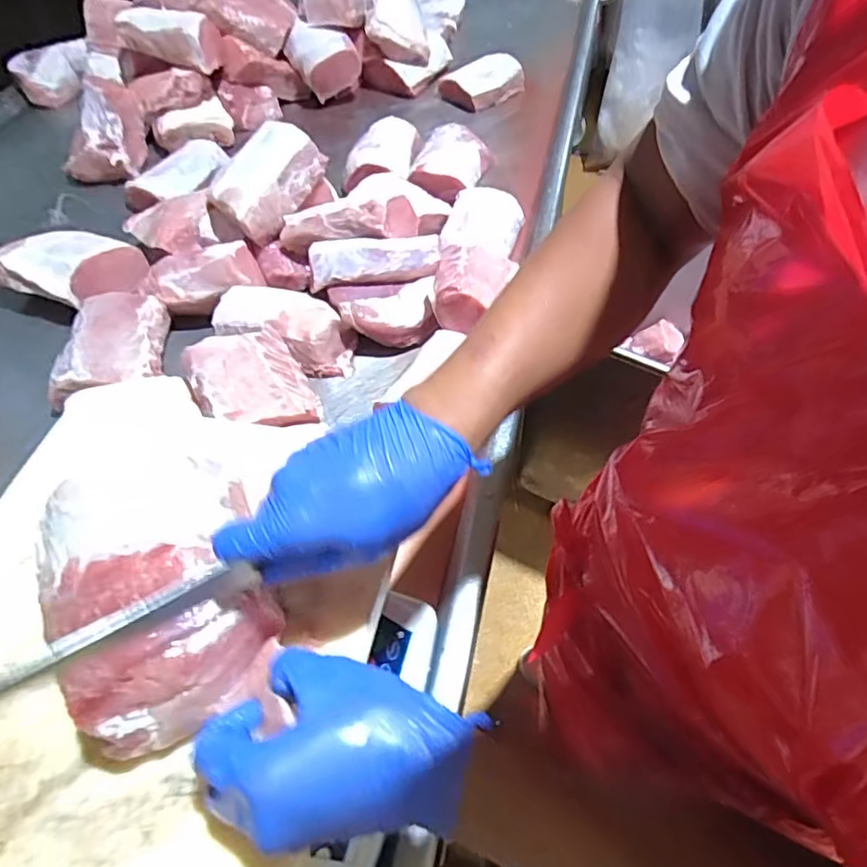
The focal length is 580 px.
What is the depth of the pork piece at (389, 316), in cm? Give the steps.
Edges: (327, 294), (433, 282)
Actual size ≈ 14.2 cm
Apparent size = √((433 − 327)² + (294 − 282)²) = 107 px
Distance = focal length × actual size / apparent size = 580 × 14.2 / 107 = 77.0 cm
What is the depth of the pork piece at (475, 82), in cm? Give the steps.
Edges: (442, 99), (519, 62)
Actual size ≈ 17.8 cm
Apparent size = √((519 − 442)² + (99 − 62)²) = 85 px
Distance = focal length × actual size / apparent size = 580 × 17.8 / 85 = 121.5 cm
